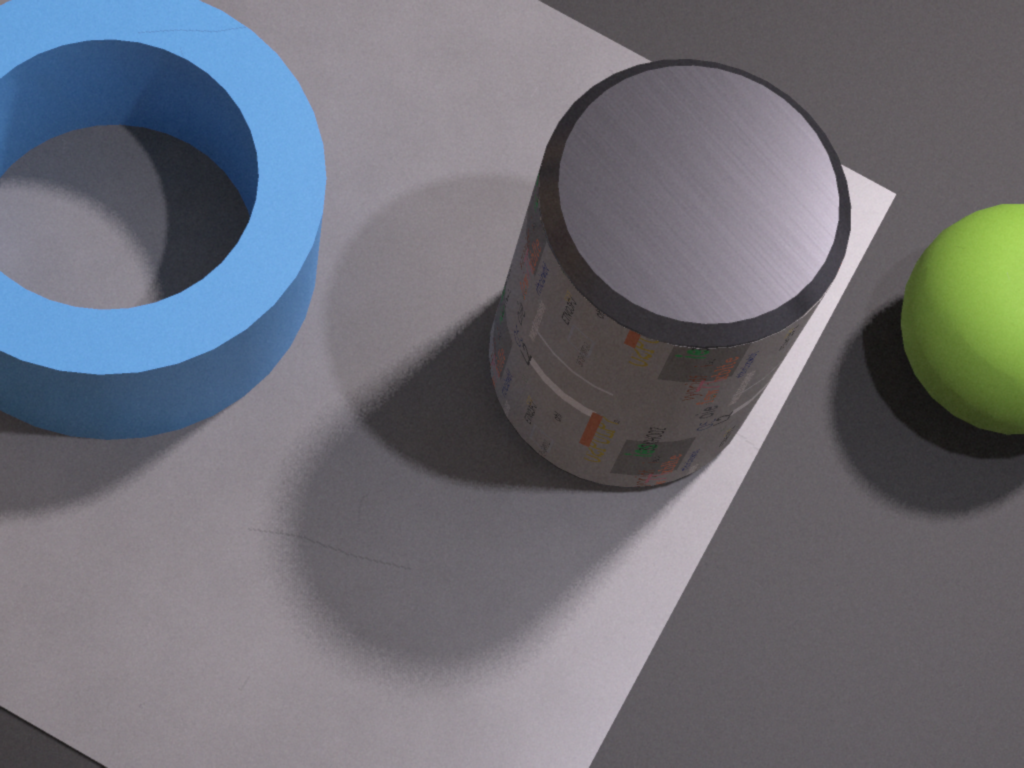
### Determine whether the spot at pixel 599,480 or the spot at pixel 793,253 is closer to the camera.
That's the spot at pixel 793,253.

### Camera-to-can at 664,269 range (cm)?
Looks like 52.2 centimeters.

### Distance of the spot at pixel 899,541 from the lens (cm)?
The camera is 62.5 centimeters from the spot at pixel 899,541.

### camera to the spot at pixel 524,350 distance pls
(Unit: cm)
Roughly 57.7 centimeters.

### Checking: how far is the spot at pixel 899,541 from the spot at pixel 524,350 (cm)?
I get 12.4 centimeters.

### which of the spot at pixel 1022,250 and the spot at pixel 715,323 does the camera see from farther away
The spot at pixel 1022,250 is deeper.

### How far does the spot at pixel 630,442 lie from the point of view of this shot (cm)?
Approximately 58.2 centimeters.

